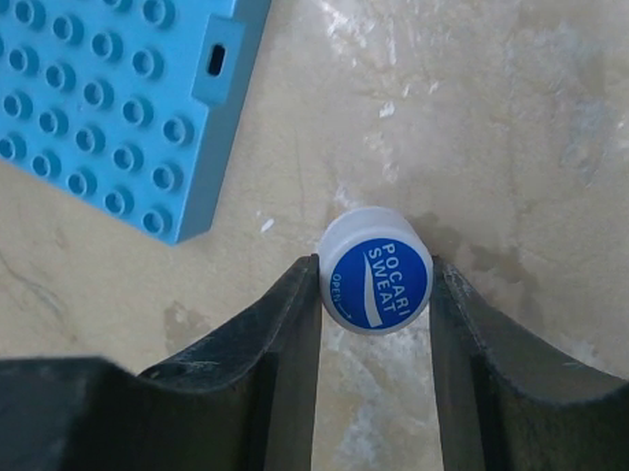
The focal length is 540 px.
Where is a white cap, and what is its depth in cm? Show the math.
Position in the image: (376, 262)
Edges: (371, 207), (380, 332)
Apparent span = sqrt((380 - 371)^2 + (332 - 207)^2) = 125 px
True span: about 3.3 cm
Depth = focal length * true span / apparent span = 540 * 3.3 / 125 = 14.3 cm
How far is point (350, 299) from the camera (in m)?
0.13
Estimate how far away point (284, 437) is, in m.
0.09
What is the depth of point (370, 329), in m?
0.14
